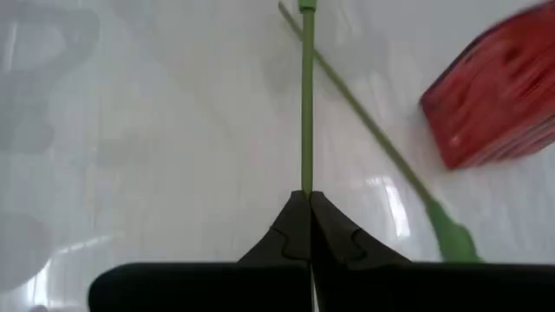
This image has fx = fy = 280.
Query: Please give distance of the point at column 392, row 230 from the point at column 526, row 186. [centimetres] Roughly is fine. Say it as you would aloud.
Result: eight centimetres
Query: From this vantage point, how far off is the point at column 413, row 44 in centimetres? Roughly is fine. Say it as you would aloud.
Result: twenty centimetres
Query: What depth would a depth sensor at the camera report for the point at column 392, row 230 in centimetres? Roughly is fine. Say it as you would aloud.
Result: sixteen centimetres
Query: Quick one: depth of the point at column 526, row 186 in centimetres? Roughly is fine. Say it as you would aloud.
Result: sixteen centimetres
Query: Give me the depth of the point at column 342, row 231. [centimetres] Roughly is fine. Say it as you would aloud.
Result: seven centimetres
